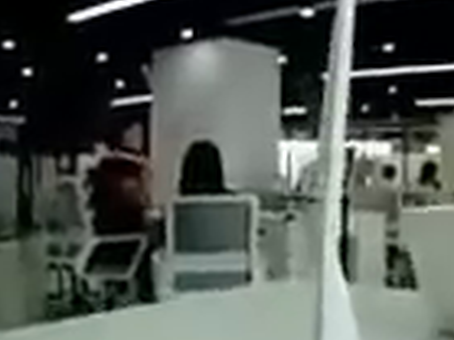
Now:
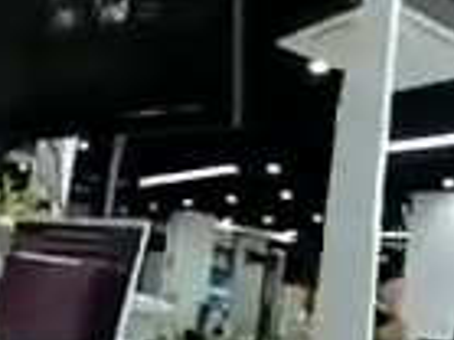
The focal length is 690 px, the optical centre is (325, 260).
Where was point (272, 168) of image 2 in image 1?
[8, 45]
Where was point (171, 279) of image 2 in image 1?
out of view
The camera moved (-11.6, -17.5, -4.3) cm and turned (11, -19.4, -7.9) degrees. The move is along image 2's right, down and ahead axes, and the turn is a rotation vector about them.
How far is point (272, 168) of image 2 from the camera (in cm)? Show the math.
Match in image 1: (8, 45)
Lens distortion: too large to triangulate
Depth by eye ~ 517.7 cm
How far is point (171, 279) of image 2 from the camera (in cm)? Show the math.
Match in image 1: out of view, so can't triangulate
Depth by eye ~ 529.6 cm
